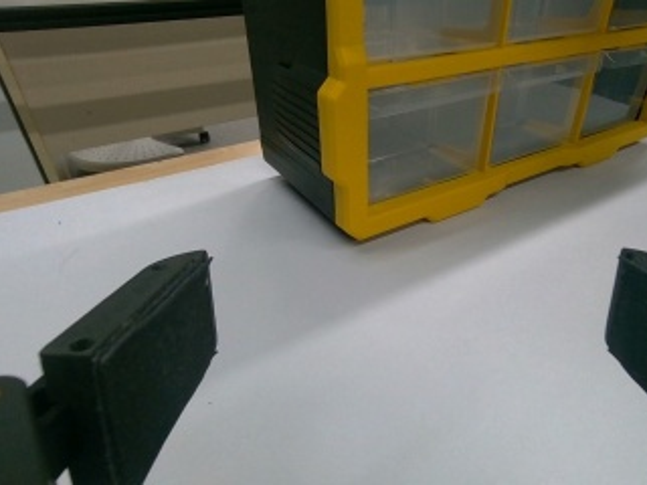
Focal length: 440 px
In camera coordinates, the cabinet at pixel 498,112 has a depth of 33 centimetres.
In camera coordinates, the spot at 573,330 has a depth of 23 centimetres.
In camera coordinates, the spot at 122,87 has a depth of 128 centimetres.
